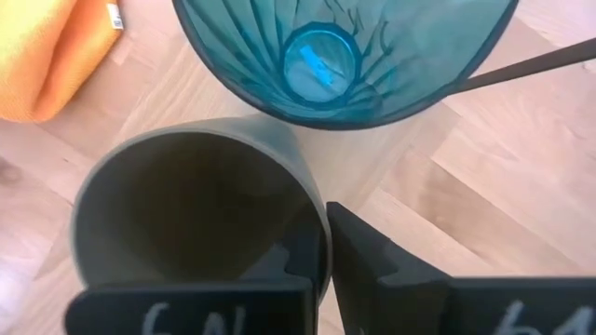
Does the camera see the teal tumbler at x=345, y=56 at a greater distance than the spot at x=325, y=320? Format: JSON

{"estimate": false}

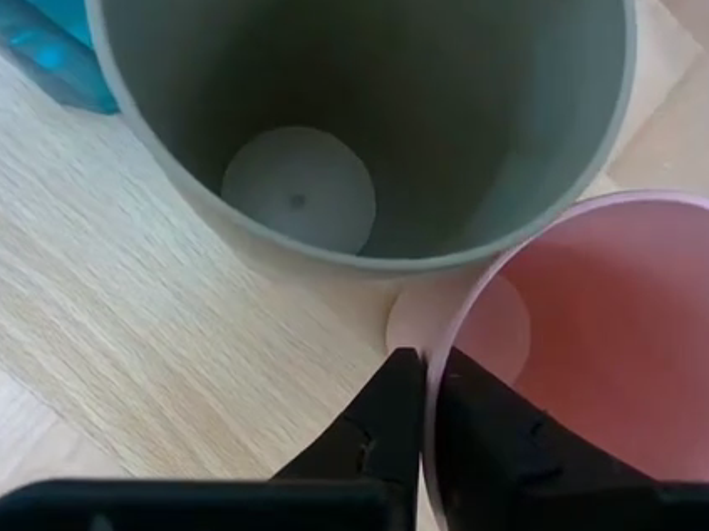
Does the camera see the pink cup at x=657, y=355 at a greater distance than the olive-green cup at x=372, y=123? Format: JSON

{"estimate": false}

